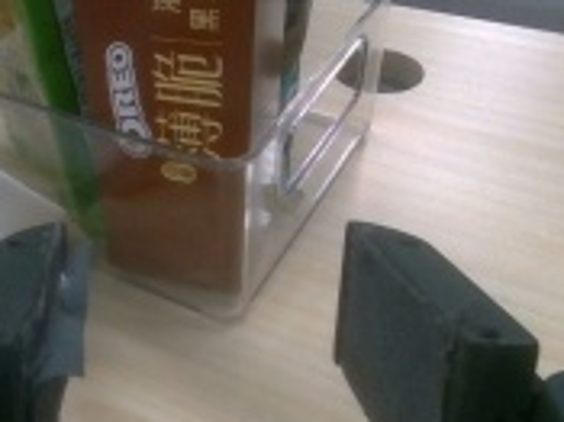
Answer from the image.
Depth reading at pixel x=491, y=182? I need it in meters. Answer in JSON.
=> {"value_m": 0.339}
Compute the depth of the Oreo box at x=169, y=37 in camera coordinates. I need it in meters. Answer in JSON.
=> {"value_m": 0.199}
Relative to the camera, is pixel x=172, y=143 nearer than pixel x=175, y=4? Answer in JSON.
=> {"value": false}
distance camera pixel x=301, y=359
I need it in meters. Answer in JSON.
=> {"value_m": 0.257}
depth from camera for pixel x=291, y=75
I need it in meters. Answer in JSON.
=> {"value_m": 0.278}
Tell me the distance between the camera and pixel x=33, y=394. I need it in meters. Answer in JSON.
=> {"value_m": 0.071}
How far from the camera would you say pixel x=69, y=214 is? I need it in meters. Answer in JSON.
=> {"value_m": 0.261}
